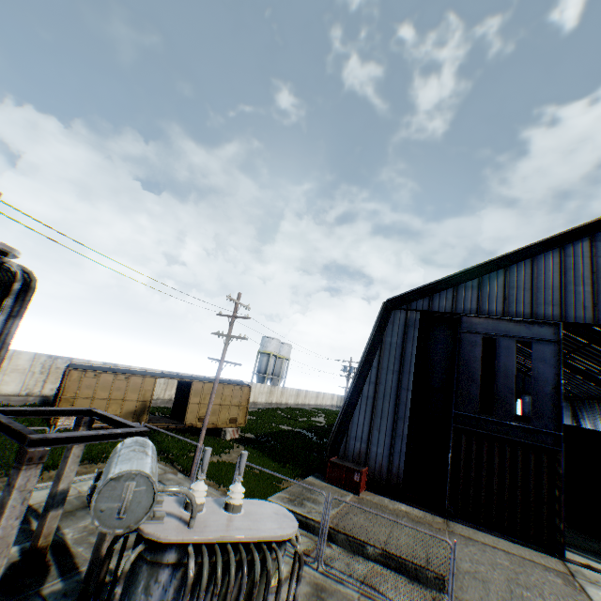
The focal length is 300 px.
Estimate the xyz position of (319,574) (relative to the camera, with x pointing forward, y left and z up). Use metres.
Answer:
(9.25, -0.59, -8.43)

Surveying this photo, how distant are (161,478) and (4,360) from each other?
11325mm

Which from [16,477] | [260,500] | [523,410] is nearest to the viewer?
[16,477]

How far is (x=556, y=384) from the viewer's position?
14.8m

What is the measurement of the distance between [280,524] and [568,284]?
18720mm

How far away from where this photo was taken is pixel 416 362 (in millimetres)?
17672

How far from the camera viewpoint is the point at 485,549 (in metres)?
12.2

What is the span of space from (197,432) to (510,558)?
68.1ft

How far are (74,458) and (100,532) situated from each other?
2.12 m

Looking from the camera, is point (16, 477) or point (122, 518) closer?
point (122, 518)

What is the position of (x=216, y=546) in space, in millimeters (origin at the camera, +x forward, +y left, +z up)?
(4746, 1327, -3878)

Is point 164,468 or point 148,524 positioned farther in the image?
point 164,468

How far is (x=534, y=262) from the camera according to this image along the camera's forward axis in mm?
16984

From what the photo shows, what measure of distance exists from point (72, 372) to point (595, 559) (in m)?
28.6

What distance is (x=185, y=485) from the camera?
1358 centimetres

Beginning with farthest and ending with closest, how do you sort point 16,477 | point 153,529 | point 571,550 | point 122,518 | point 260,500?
point 571,550 → point 260,500 → point 16,477 → point 153,529 → point 122,518

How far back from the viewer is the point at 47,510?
7492mm

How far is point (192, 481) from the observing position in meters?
12.0

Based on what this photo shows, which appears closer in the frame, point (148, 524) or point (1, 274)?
point (148, 524)

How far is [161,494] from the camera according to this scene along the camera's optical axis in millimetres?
12227

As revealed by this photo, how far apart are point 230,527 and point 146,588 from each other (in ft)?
4.39

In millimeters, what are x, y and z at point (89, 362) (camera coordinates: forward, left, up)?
(24312, 17057, -4976)

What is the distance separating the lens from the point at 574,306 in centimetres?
1563
